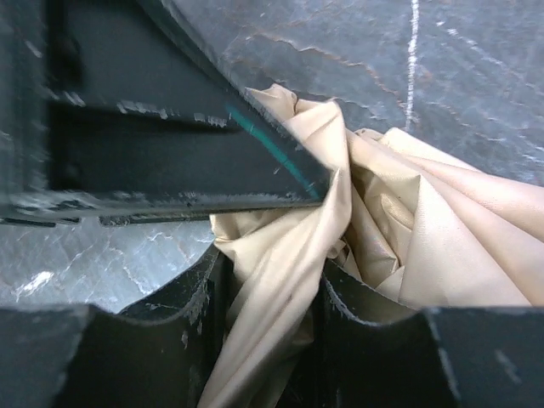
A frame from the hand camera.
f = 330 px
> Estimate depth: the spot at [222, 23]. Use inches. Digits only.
7.7
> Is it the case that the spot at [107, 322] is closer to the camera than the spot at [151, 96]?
yes
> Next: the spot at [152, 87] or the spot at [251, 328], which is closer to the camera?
spot at [152, 87]
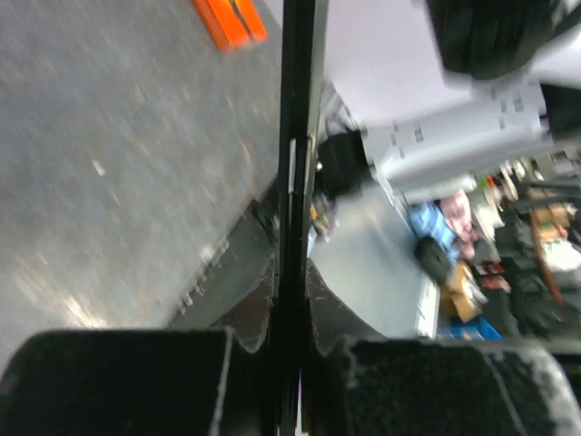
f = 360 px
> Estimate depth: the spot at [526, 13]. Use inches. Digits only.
6.6
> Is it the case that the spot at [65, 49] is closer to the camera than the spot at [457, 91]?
yes
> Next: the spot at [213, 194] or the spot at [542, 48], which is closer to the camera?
spot at [542, 48]
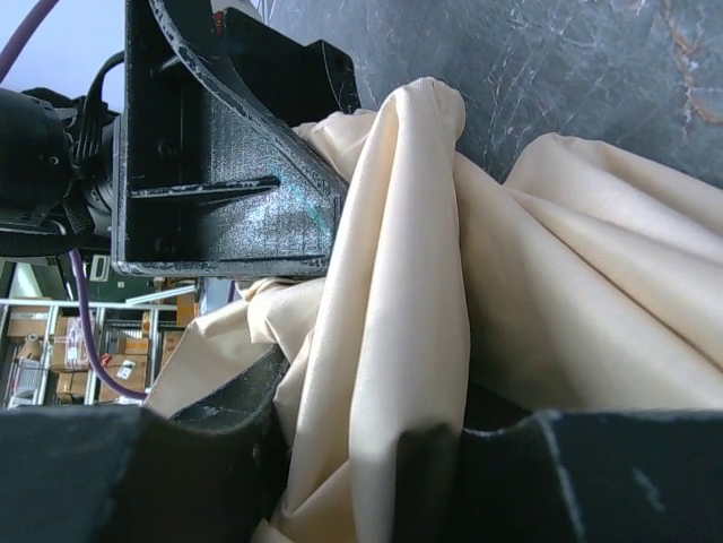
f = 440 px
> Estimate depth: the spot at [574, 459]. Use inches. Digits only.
1.3
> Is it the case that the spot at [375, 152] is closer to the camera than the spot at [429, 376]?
no
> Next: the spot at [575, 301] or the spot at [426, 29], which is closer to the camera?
spot at [575, 301]
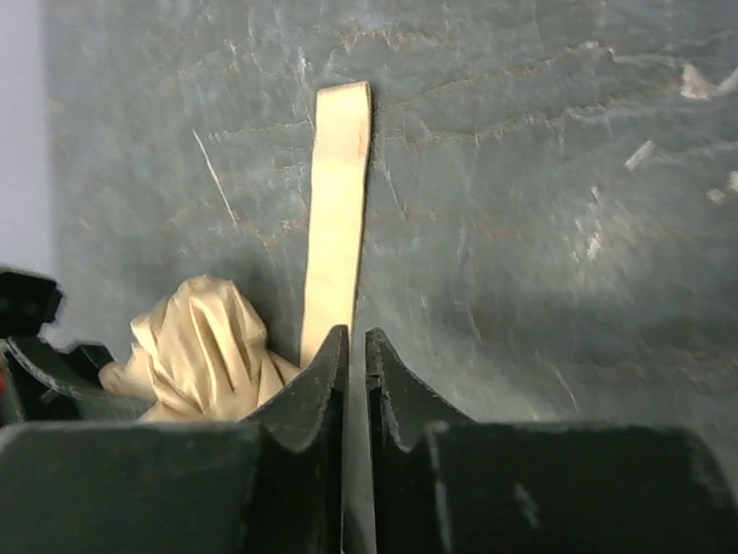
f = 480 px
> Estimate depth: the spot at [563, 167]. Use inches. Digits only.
4.9
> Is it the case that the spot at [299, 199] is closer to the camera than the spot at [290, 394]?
no
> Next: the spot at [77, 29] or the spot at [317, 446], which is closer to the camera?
spot at [317, 446]
